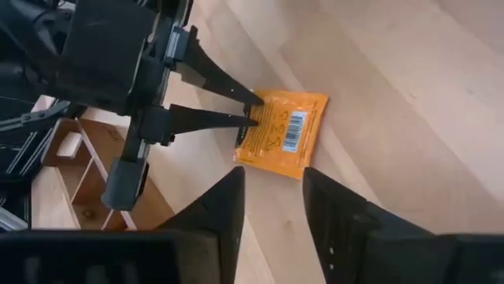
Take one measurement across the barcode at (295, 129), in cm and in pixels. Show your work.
Physical span: about 3.0 cm
Opposite edges: (289, 151), (300, 112)
Span in the image = sqrt((300 - 289)^2 + (151 - 112)^2) = 41 px
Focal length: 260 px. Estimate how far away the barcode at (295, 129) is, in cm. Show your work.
Depth = focal length * physical span / span in the image = 260 * 3.0 / 41 = 19.0 cm
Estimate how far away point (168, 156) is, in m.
0.28
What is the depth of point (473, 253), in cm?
3.5
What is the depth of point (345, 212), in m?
0.07
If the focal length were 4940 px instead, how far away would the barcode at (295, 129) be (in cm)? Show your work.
Depth = focal length * physical span / span in the image = 4940 * 3.0 / 41 = 361.5 cm
